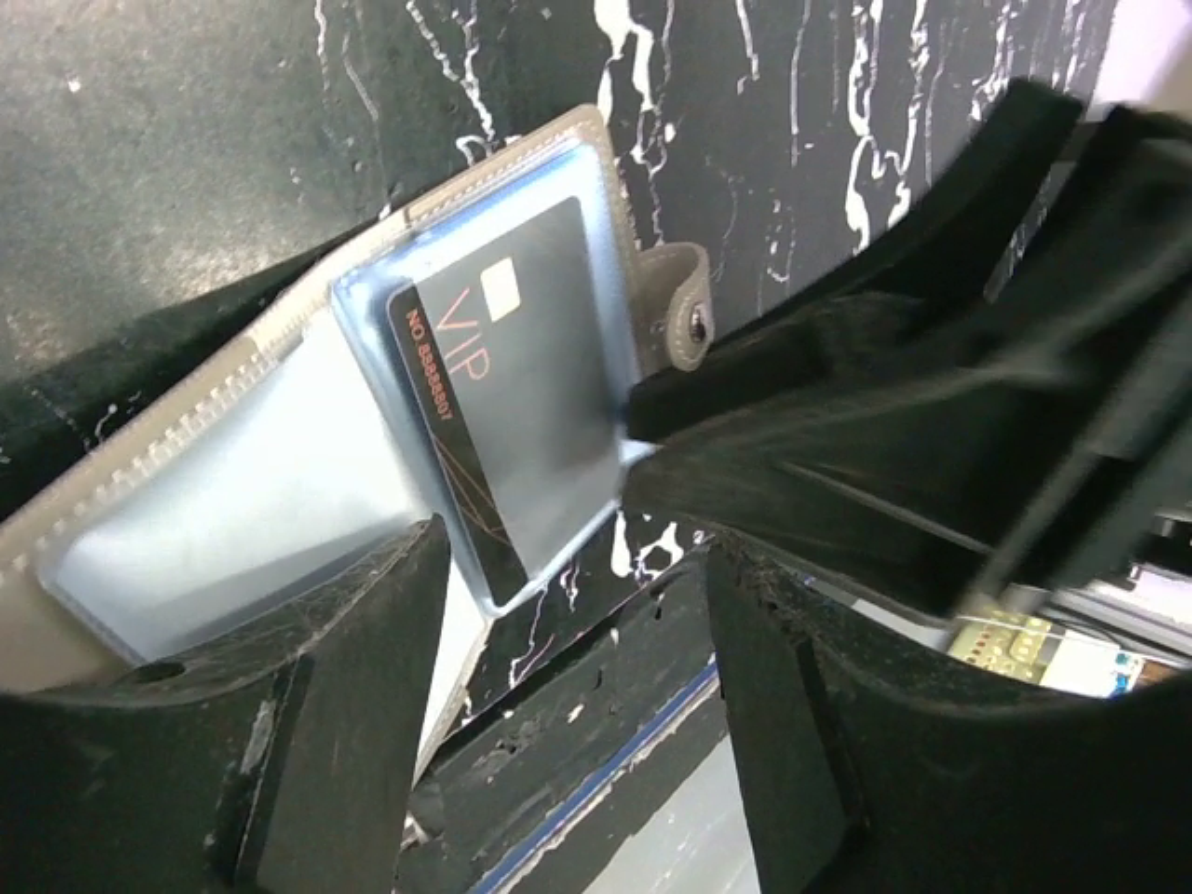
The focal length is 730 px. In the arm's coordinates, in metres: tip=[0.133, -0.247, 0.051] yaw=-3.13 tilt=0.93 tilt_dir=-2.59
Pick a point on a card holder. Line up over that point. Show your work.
Card holder: pixel (449, 367)
Going straight down, the gripper lands at: (489, 503)
Offset right in the image: about -0.008 m
Offset up in the image: about 0.034 m
Image right, in the arm's axes = (cos(yaw), sin(yaw)) = (cos(-3.13), sin(-3.13)) = (-1.000, -0.012)
Image up, in the arm's axes = (-sin(yaw), cos(yaw)) = (0.012, -1.000)
Move = offset right * image right + offset up * image up = -0.008 * (-1.000, -0.012) + 0.034 * (0.012, -1.000) = (0.008, -0.034) m
Goal = tip + move = (0.133, -0.247) + (0.008, -0.034) = (0.141, -0.281) m
Distance to move = sqrt(0.008^2 + (-0.034)^2) = 0.035 m
Lined up already (within 0.02 m)? 0.035 >= 0.02, so no
